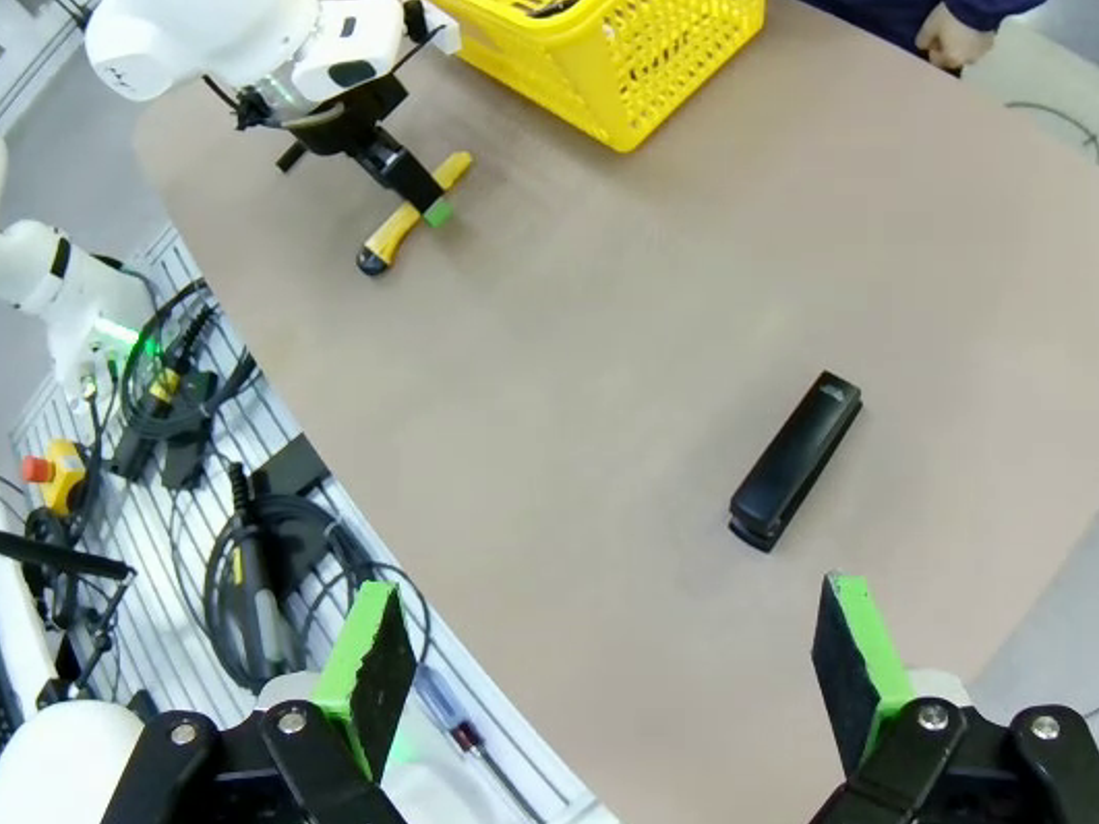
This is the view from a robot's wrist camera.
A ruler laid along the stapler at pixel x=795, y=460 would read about 11.9 centimeters.
